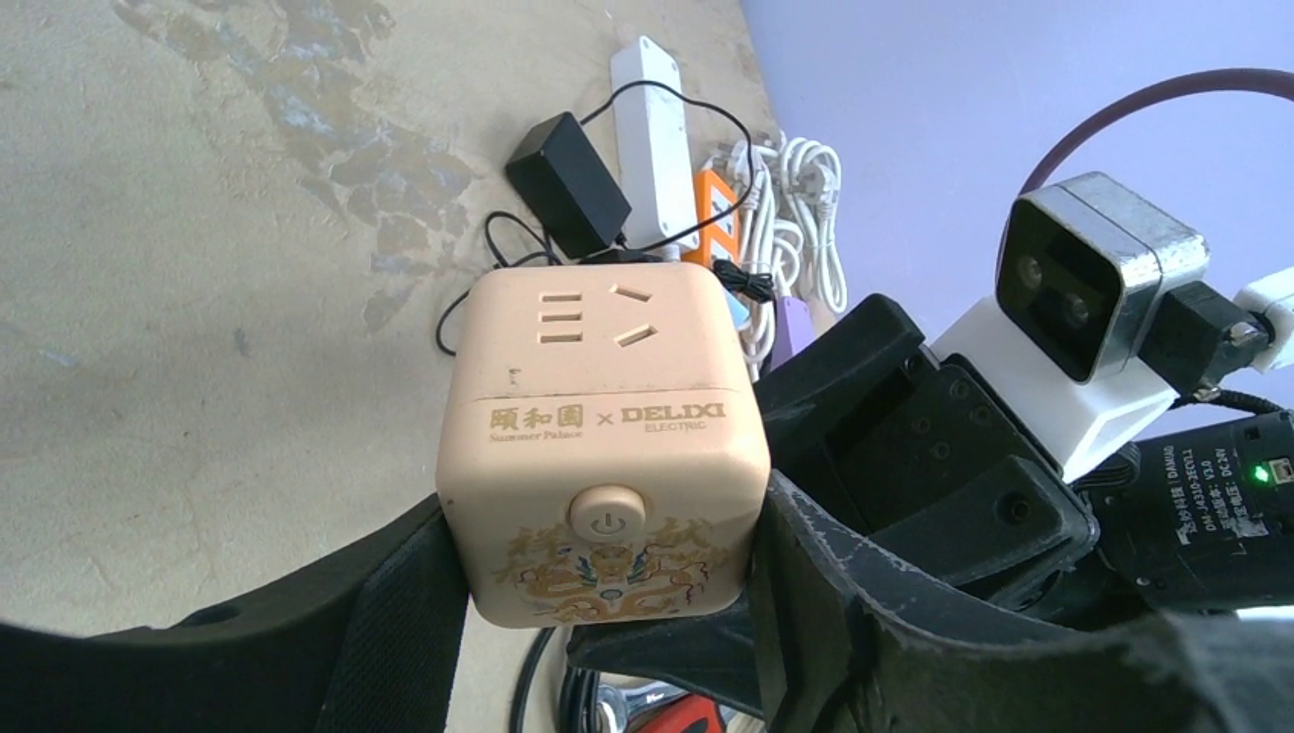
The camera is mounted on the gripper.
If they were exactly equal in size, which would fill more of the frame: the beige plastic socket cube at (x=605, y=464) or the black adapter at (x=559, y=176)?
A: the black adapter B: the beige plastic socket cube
B

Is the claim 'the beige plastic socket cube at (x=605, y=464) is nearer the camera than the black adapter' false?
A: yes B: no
B

